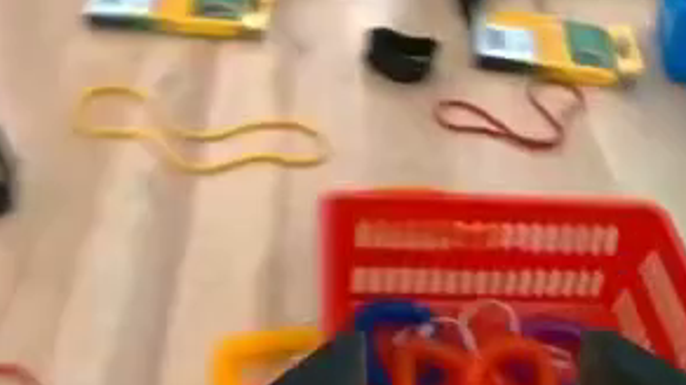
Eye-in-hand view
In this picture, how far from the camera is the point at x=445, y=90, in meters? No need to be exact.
0.50 m
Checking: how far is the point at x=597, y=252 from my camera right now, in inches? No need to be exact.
13 in
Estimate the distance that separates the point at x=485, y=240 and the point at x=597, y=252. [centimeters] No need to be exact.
5 cm
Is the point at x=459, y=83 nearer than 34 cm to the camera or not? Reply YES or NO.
NO
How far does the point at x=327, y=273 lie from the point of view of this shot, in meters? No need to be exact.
0.29 m
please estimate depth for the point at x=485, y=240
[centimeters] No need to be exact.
33 cm
